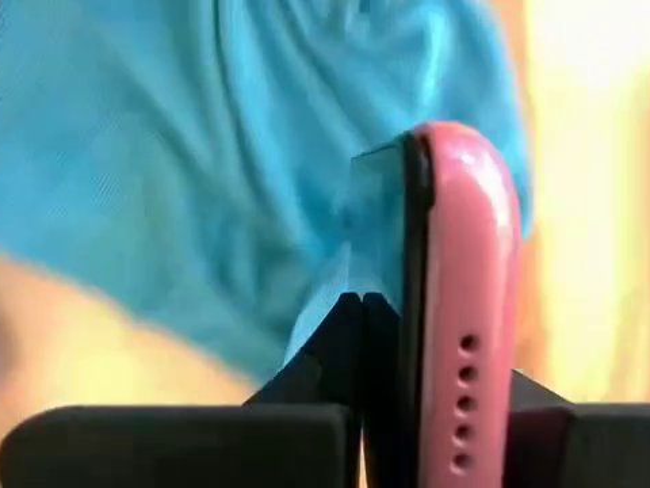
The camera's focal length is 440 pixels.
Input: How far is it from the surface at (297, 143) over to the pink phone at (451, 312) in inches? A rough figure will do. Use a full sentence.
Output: The 3D distance between the surface at (297, 143) and the pink phone at (451, 312) comes to 8 in.
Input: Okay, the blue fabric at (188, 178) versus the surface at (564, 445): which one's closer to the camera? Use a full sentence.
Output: Of the blue fabric at (188, 178) and the surface at (564, 445), the one in front from the camera's view is the surface at (564, 445).
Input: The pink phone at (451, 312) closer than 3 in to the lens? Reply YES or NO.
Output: YES.
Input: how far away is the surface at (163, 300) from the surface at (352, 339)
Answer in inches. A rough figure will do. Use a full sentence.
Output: Going straight from the surface at (352, 339) to the surface at (163, 300) covers 8 in.
